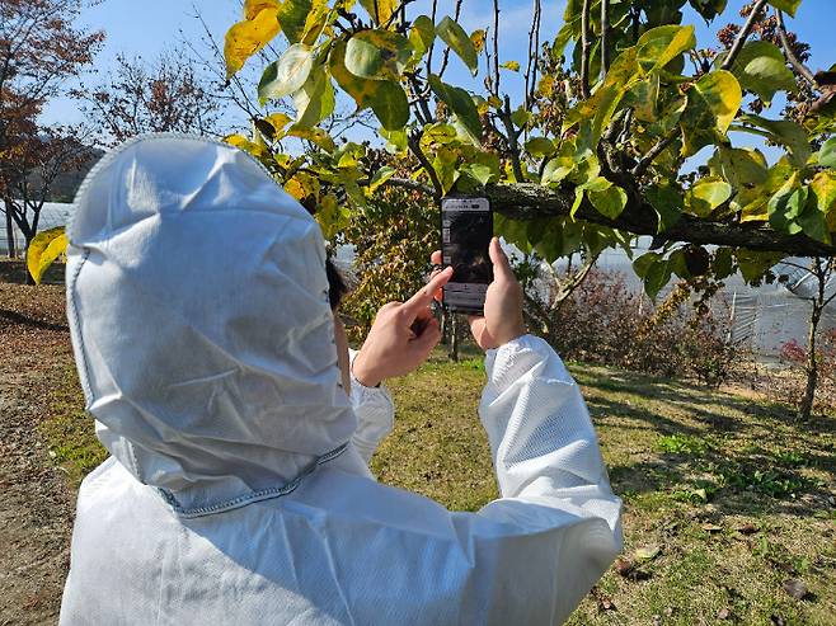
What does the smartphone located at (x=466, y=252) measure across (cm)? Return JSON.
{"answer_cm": 6.1}
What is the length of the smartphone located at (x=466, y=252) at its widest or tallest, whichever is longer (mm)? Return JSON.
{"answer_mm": 155}
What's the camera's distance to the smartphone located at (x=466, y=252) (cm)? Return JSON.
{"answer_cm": 107.8}
